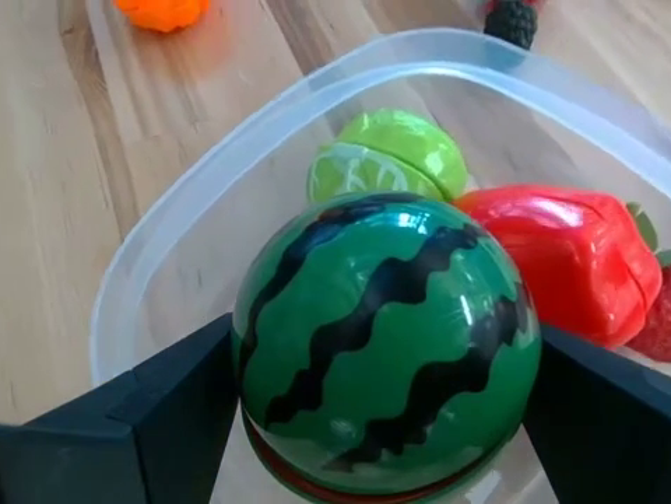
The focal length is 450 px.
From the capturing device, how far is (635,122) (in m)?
0.192

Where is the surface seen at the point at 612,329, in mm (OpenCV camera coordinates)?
(65, 18, 106)

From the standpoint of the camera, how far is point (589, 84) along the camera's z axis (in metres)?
0.200

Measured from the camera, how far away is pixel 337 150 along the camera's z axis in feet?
0.439

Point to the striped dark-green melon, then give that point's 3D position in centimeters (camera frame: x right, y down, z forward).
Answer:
(385, 329), at (0.7, 1.1, 6.6)

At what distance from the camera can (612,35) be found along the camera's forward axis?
21.0 cm

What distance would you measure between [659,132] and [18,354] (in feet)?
0.875

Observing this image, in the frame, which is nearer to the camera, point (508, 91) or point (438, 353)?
point (438, 353)

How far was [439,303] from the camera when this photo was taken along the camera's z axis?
0.221 ft

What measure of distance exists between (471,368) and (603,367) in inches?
0.97

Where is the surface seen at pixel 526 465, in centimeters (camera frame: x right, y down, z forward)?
(6.1, 6.8, 14.3)

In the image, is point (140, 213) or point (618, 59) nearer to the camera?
point (140, 213)

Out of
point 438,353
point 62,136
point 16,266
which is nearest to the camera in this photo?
point 438,353

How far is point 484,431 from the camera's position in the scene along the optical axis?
71 millimetres

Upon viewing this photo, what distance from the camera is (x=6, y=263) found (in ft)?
0.572

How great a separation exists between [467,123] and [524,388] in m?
0.143

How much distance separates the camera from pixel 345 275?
6.9 cm

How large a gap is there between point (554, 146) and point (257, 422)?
0.558 ft

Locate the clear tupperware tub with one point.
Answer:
(228, 182)
